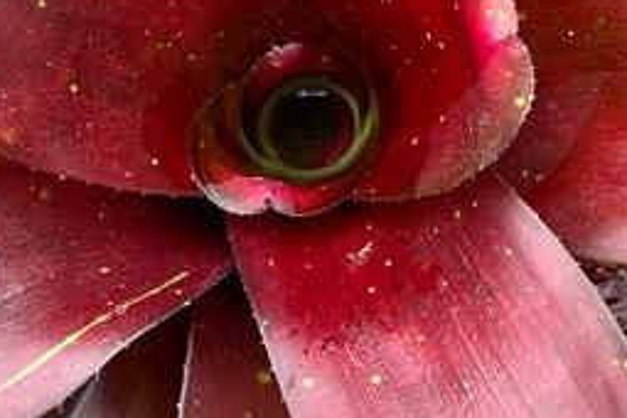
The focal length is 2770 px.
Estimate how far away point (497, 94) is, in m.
0.41
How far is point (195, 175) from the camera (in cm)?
44.0
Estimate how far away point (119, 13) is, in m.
0.43
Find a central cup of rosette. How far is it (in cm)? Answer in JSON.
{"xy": [372, 87], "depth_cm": 44.9}
